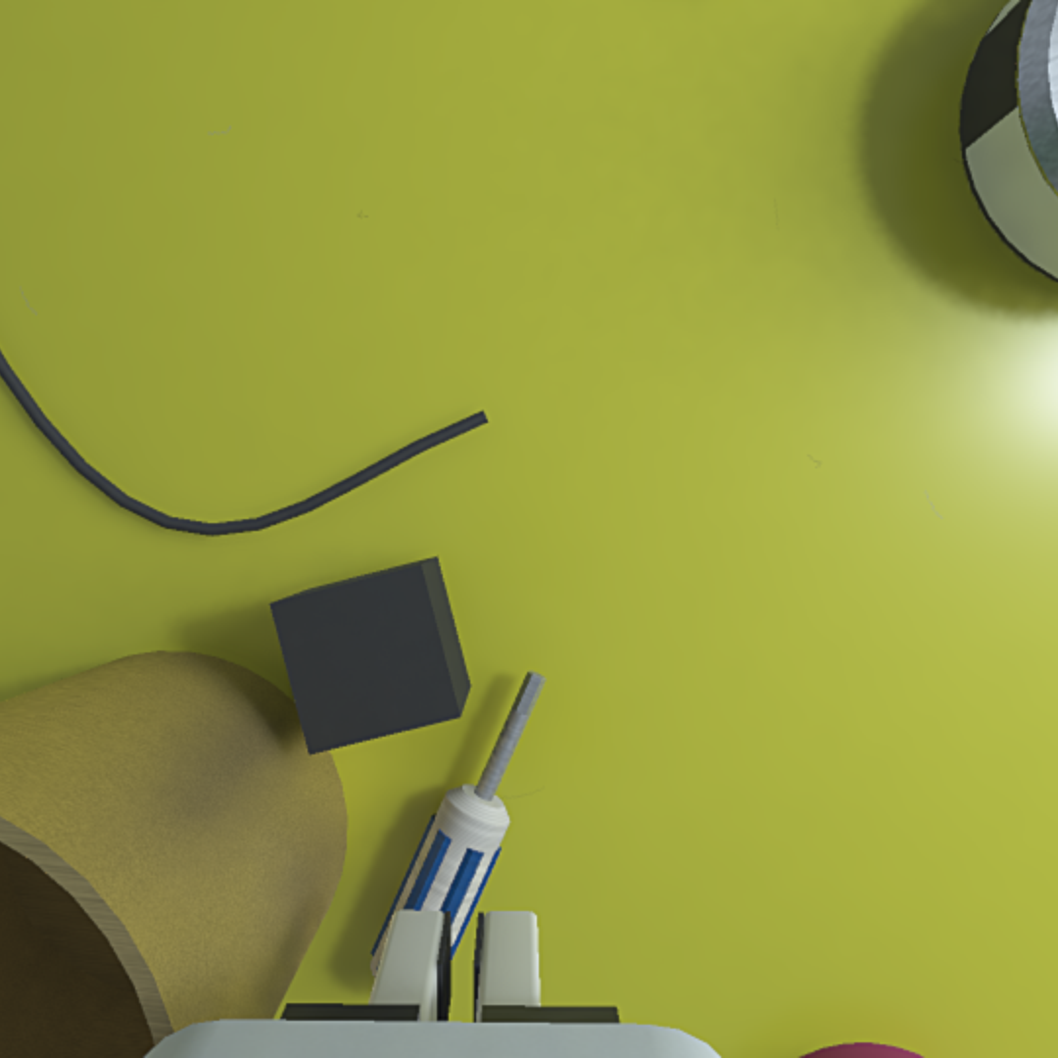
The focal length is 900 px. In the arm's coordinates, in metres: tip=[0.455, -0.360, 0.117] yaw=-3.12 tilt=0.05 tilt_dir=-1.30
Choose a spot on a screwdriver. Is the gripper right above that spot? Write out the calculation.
Screwdriver: pixel (463, 837)
Spot straight below the gripper: (480, 848)
Error right in the image ~ -0.003 m
Error up in the image ~ 0.002 m
Image right, in the arm's axes = (cos(yaw), sin(yaw)) = (cos(-3.12), sin(-3.12)) = (-1.000, -0.022)
Image up, in the arm's axes = (-sin(yaw), cos(yaw)) = (0.022, -1.000)
Move = error right * image right + error up * image up = -0.003 * (-1.000, -0.022) + 0.002 * (0.022, -1.000) = (0.003, -0.002) m
Target = tip + move = (0.455, -0.360) + (0.003, -0.002) = (0.458, -0.362) m
Length of the move = sqrt(0.003**2 + (-0.002)**2) = 0.004 m
Lined up (within 0.02 m)? 0.004 < 0.02, so yes
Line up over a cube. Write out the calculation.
Cube: pixel (373, 655)
Spot straight below the gripper: (480, 848)
Error right in the image ~ -0.022 m
Error up in the image ~ 0.048 m
Image right, in the arm's axes = (cos(yaw), sin(yaw)) = (cos(-3.12), sin(-3.12)) = (-1.000, -0.022)
Image up, in the arm's axes = (-sin(yaw), cos(yaw)) = (0.022, -1.000)
Move = error right * image right + error up * image up = -0.022 * (-1.000, -0.022) + 0.048 * (0.022, -1.000) = (0.023, -0.048) m
Target = tip + move = (0.455, -0.360) + (0.023, -0.048) = (0.478, -0.408) m
Length of the move = sqrt(0.023**2 + (-0.048)**2) = 0.053 m
Lined up already (within 0.02 m)? 0.053 >= 0.02, so no
